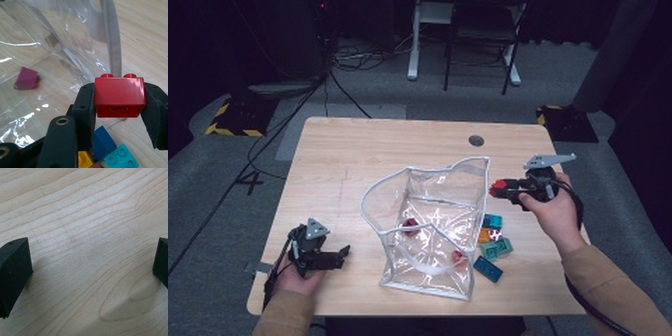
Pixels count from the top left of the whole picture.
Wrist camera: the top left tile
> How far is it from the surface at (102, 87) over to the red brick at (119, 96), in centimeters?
1.3 cm
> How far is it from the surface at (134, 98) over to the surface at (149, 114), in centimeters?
1.3 cm
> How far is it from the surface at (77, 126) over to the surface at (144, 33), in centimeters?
29.6 cm
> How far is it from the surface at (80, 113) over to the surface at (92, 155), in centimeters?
14.9 cm
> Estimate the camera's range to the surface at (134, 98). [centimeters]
9.0 cm
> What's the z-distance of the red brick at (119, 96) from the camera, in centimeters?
9.3 cm
